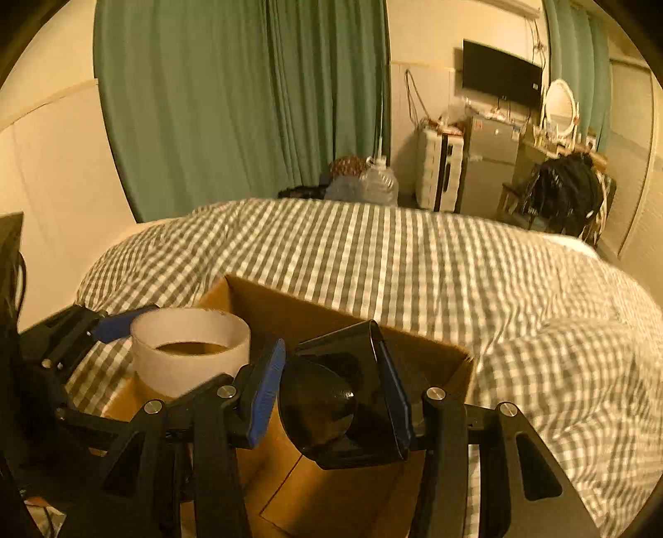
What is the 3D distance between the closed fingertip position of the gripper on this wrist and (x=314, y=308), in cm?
6.4

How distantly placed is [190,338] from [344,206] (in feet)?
1.175

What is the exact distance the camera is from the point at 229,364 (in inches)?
5.31

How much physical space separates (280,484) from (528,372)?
10.32 inches

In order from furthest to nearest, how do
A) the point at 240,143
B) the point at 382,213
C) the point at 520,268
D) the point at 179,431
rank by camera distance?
the point at 240,143, the point at 382,213, the point at 520,268, the point at 179,431

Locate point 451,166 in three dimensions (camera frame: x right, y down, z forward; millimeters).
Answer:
(809, -748, 1463)

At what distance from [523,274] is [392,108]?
190.8 centimetres

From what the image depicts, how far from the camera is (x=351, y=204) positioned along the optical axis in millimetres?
456

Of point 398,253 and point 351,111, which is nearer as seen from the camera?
point 398,253

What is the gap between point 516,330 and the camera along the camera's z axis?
0.248m

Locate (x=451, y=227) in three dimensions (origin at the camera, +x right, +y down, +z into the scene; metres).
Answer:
(0.195, -0.081, 0.377)

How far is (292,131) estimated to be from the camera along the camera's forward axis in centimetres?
189.4

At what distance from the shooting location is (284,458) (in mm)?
193

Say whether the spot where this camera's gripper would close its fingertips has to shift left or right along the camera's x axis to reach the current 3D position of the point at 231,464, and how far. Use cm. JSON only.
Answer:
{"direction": "left", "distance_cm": 2.7}

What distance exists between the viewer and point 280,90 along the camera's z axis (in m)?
1.626

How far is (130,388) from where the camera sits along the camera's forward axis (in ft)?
0.472

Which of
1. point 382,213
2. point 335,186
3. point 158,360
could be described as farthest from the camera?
point 335,186

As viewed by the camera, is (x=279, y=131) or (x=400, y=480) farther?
(x=279, y=131)

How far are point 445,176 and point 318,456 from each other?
1797 millimetres

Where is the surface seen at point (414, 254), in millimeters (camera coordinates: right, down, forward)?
(119, -34, 350)

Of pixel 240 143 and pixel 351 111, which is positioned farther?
pixel 351 111

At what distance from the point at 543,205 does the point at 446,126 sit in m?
0.915

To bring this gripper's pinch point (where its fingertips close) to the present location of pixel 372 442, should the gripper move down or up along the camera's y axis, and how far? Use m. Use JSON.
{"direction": "down", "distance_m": 0.036}

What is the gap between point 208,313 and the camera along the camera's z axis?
16.8 cm

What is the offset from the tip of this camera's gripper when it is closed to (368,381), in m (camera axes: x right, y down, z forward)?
(0.015, 0.008, -0.025)

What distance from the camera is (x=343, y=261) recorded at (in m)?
0.352

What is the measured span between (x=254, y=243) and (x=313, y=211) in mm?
124
